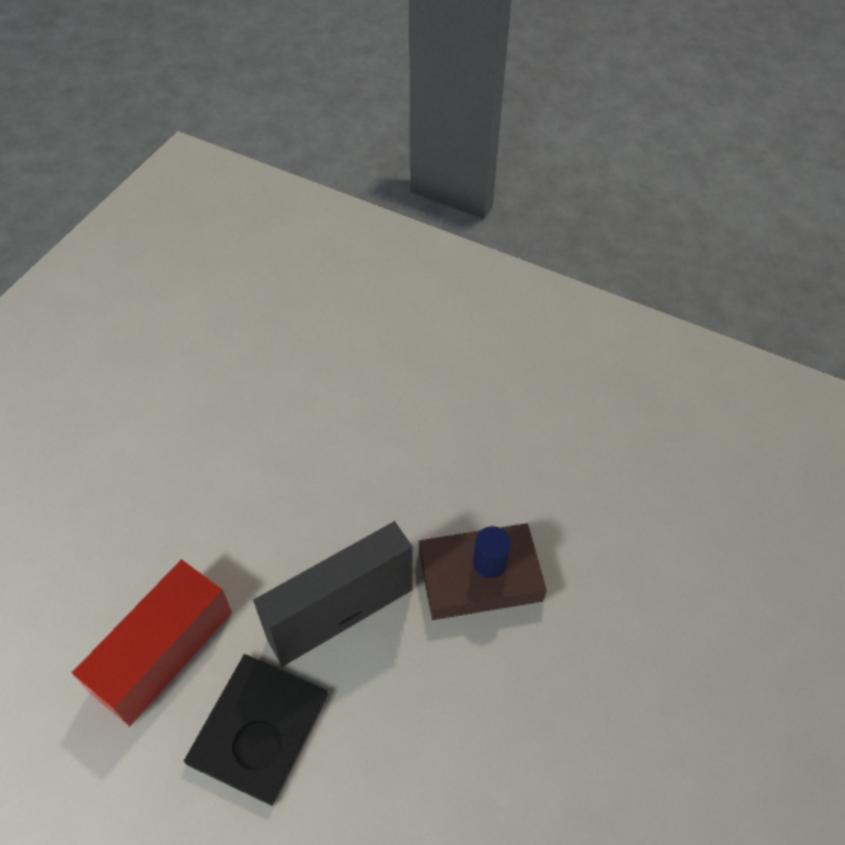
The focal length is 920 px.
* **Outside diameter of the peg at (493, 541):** 3 centimeters
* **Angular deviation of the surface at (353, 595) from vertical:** 0°
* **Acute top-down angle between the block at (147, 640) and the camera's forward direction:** 35°
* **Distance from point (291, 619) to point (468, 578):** 16 centimeters
